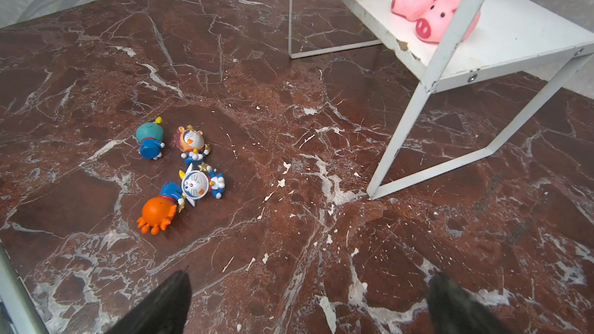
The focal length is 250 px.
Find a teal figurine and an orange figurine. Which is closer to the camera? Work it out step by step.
Teal figurine: at (148, 133), depth: about 29.7 cm
Orange figurine: at (163, 206), depth: about 24.4 cm
Compare the depths: 24.4 < 29.7
Closer to the camera: orange figurine
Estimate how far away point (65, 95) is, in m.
0.360
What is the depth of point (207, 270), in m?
0.234
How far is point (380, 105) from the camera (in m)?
0.396
